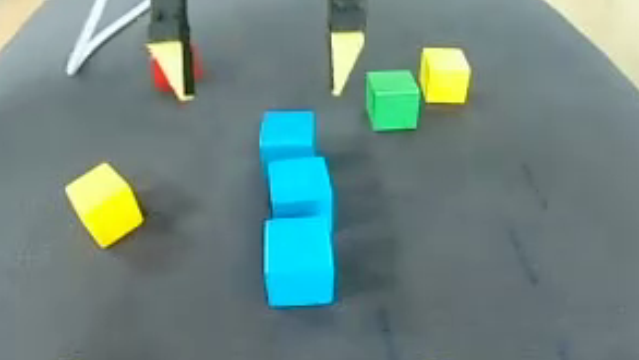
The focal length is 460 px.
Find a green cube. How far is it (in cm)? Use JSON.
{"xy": [393, 94], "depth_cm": 27.9}
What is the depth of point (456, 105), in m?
0.31
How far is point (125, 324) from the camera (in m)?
0.22
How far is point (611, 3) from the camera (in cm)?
221.9
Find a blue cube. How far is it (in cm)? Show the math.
Location: (297, 243)
Edges: (299, 217), (299, 306)
Apparent size = 306 - 217 = 89 px
True size ≈ 4.1 cm
Depth = focal length * true size / apparent size = 460 * 4.1 / 89 = 21.2 cm
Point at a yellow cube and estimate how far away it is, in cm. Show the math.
Location: (103, 199)
Edges: (80, 219), (129, 189)
Apparent size = sqrt((129 - 80)^2 + (219 - 189)^2) = 57 px
True size ≈ 3.1 cm
Depth = focal length * true size / apparent size = 460 * 3.1 / 57 = 25.0 cm
